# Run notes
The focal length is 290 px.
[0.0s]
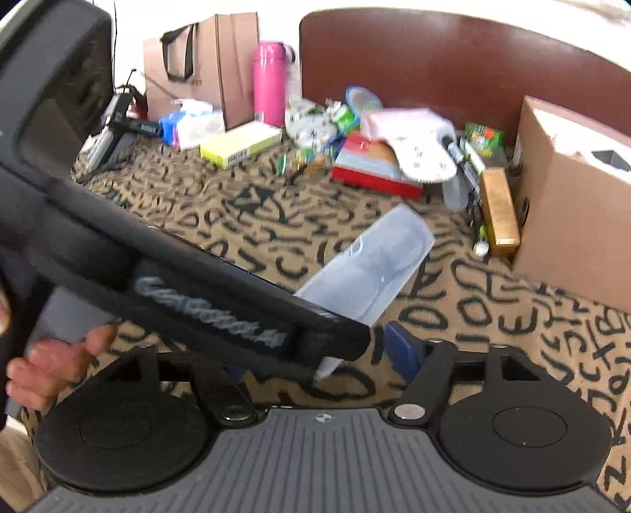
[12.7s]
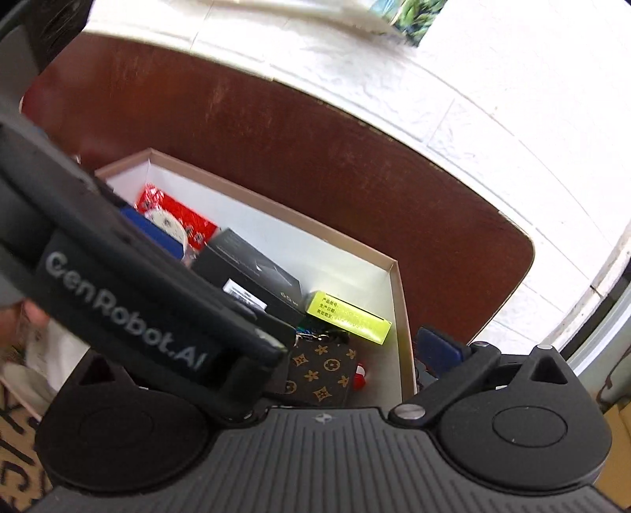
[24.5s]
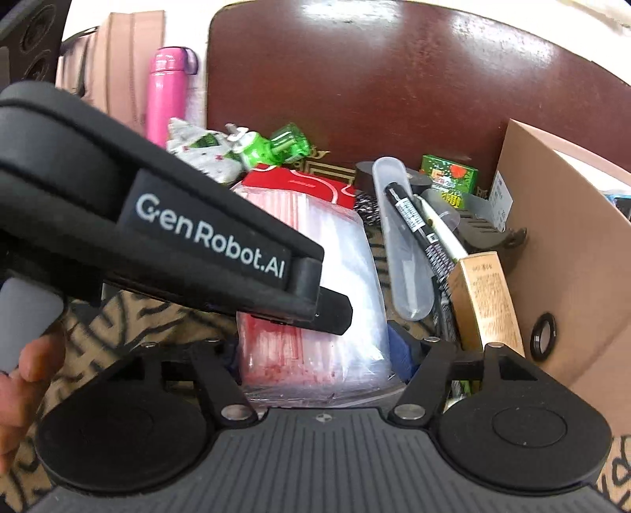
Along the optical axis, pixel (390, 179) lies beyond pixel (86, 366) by 11 centimeters.
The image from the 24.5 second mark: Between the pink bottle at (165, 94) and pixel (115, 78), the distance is 10 centimeters.
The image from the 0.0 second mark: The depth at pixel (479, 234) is 25 centimeters.
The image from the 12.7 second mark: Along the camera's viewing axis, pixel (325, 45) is 26 centimeters out.
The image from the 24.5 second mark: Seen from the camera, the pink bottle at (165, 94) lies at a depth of 34 centimeters.
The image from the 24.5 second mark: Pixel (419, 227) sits 19 centimeters from the camera.
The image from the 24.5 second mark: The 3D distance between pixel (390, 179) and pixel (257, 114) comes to 23 centimeters.
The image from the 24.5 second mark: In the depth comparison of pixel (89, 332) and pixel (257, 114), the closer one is pixel (89, 332).
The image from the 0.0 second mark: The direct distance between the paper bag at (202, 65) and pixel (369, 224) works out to 52 centimeters.
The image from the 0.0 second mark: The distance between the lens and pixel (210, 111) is 49 centimeters.
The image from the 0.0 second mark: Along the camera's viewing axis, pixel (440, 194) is 32 centimeters out.
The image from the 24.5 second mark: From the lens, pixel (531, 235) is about 16 centimeters away.
